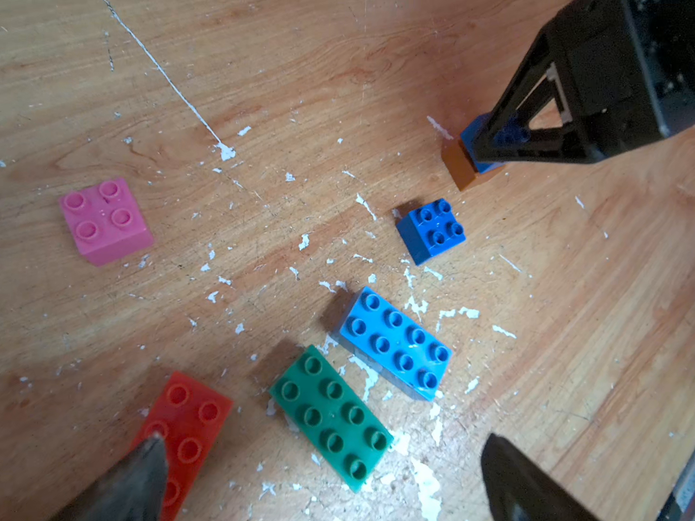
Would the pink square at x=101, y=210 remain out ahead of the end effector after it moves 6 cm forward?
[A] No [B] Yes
[B]
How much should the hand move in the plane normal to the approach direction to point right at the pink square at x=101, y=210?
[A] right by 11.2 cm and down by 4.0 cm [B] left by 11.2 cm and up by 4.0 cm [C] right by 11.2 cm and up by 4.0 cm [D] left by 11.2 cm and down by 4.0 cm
[B]
